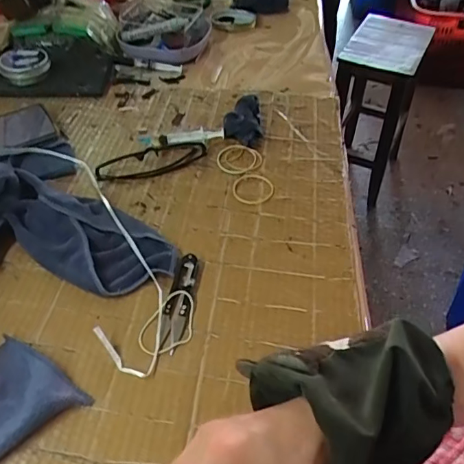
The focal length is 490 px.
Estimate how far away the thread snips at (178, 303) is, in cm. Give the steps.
Edge pixels: (189, 253), (162, 348)
Physical size: about 9.2 cm
Apparent size = sqrt((189 - 162)^2 + (348 - 253)^2) = 99 px
Distance from the camera = focal length * physical size / apparent size = 490 * 9.2 / 99 = 45.5 cm
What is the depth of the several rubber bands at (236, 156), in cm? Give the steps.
Edge pixels: (216, 159), (262, 159)
Physical size: about 5.7 cm
Apparent size = 262 - 216 = 46 px
Distance from the camera = focal length * physical size / apparent size = 490 * 5.7 / 46 = 60.7 cm
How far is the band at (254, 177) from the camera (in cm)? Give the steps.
Edge pixels: (232, 189), (274, 189)
Physical size: about 4.9 cm
Apparent size = 274 - 232 = 42 px
Distance from the camera = focal length * physical size / apparent size = 490 * 4.9 / 42 = 57.2 cm
